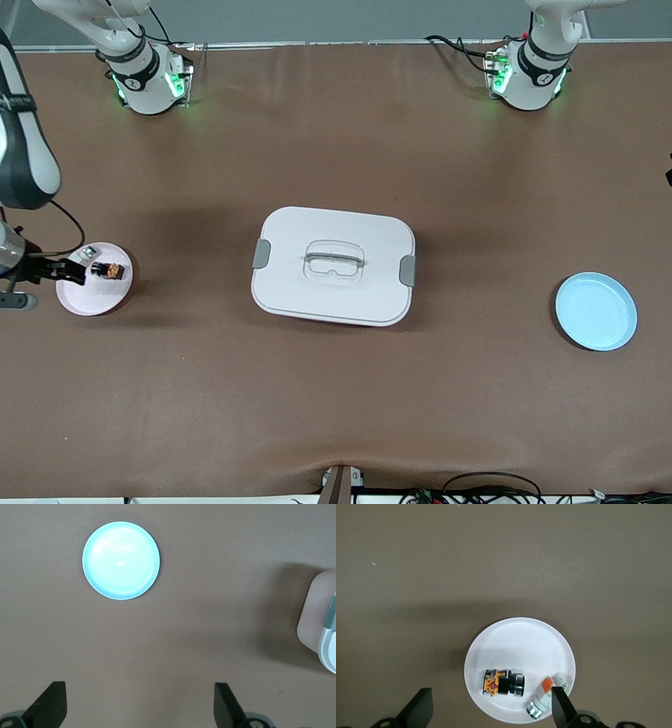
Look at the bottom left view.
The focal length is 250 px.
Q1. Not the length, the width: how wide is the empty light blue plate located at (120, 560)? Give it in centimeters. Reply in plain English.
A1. I'd say 18.4 cm.

